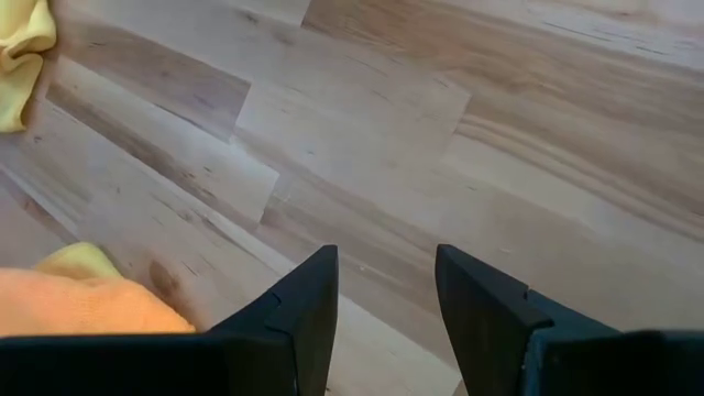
Q1. Work out how far the point at column 548, row 103 is from the point at column 504, row 237. (in centimeters) Answer in a sentence.
A1. Going straight from the point at column 548, row 103 to the point at column 504, row 237 covers 6.6 cm.

Q2. the depth at the point at column 421, row 222? (in centimeters) Answer in a sentence.
A2. The estimated depth of the point at column 421, row 222 from the camera is 18.8 cm.

Q3. Find the depth of the point at column 668, row 219. (in centimeters) Answer in a sentence.
A3. The point at column 668, row 219 lies at roughly 14.7 cm from the camera.

Q4. For the point at column 175, row 204 and the point at column 608, row 289, whose distance to the camera is larger? Answer in a sentence.
A4. Looking at the point at column 175, row 204 and the point at column 608, row 289, the one further back is the point at column 175, row 204.

Q5. Is the point at column 548, row 103 less than 21 cm away from where the picture was taken?
A5. Yes.

Q6. Give me the range from the camera to the point at column 504, row 237. (in centimeters) Answer in a sentence.
A6. The point at column 504, row 237 has a depth from the camera of 17.2 cm.

